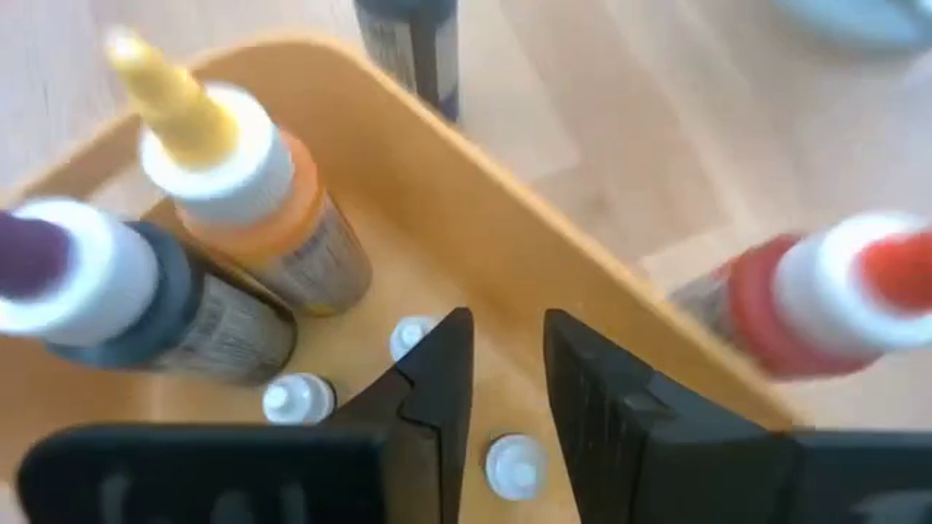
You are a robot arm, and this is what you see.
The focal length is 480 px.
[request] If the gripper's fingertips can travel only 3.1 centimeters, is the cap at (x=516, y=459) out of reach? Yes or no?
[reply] Yes
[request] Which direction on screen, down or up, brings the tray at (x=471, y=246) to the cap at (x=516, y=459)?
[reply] Down
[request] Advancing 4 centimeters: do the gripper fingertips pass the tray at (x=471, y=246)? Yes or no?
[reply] No
